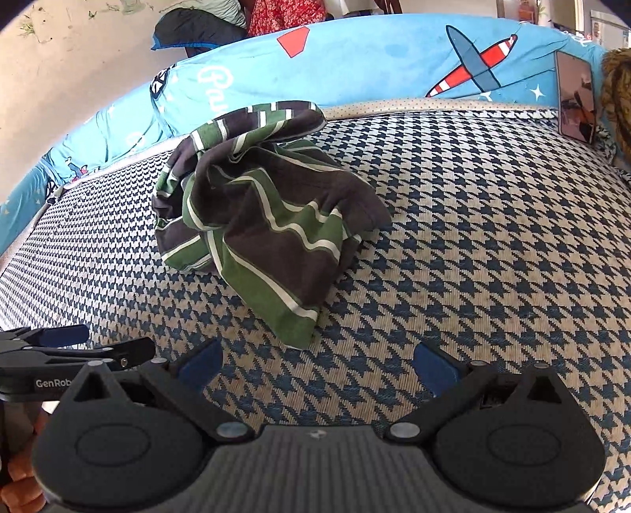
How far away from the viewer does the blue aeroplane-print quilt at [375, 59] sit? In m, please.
It's roughly 0.380 meters from the lens.

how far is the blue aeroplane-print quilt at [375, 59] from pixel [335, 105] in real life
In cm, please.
Close to 10.9 centimeters.

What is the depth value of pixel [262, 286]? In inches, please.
8.7 inches, roughly.

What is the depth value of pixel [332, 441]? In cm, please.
Maybe 5.4 centimeters.

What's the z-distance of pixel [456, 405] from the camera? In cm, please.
Approximately 6.3 centimeters.

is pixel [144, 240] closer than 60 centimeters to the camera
Yes

